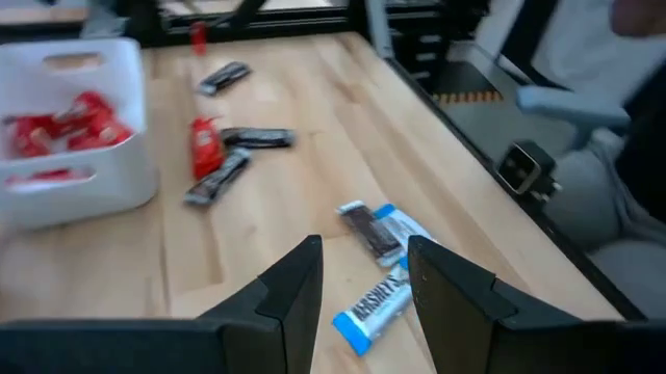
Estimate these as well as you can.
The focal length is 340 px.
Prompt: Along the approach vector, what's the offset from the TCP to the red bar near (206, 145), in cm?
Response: 25.5cm

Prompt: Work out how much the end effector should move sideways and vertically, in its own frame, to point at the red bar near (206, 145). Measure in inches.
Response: left: 5.8in and down: 0.9in

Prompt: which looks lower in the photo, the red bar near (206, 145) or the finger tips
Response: the finger tips

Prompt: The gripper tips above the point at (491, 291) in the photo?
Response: yes

